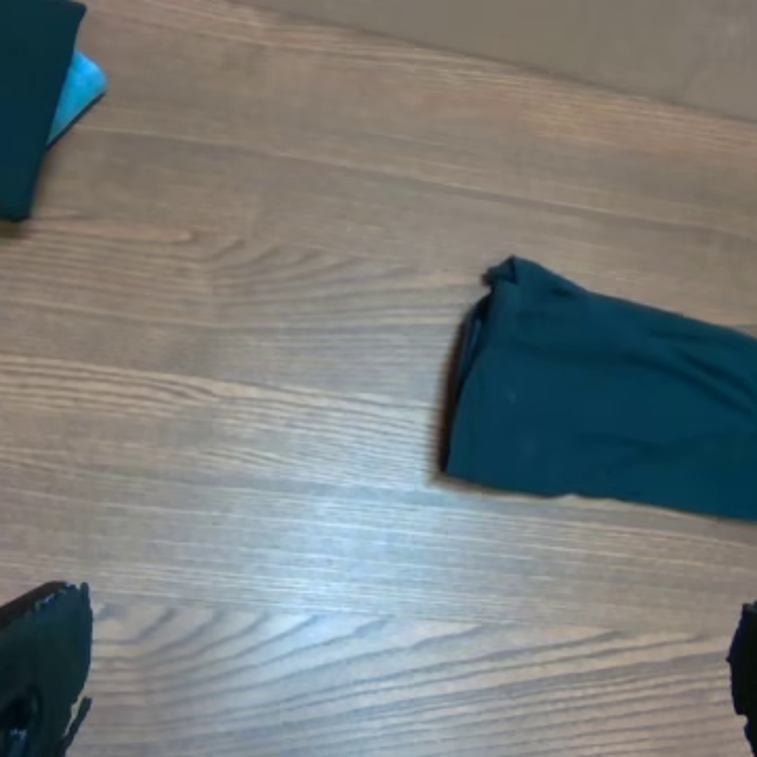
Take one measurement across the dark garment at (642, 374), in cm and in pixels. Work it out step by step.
Physical size ~ 16.9 cm
Endpoints: (627, 499), (651, 307)
Apparent size = sqrt((651 - 627)**2 + (499 - 307)**2) = 193 px
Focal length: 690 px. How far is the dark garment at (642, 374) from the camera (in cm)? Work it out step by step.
Depth = focal length * physical size / apparent size = 690 * 16.9 / 193 = 60.4 cm
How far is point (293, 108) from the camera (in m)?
0.61
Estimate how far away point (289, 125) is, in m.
0.60
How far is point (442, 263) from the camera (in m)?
0.59
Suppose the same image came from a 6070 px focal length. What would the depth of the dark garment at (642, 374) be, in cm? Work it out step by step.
Depth = focal length * physical size / apparent size = 6070 * 16.9 / 193 = 531.5 cm
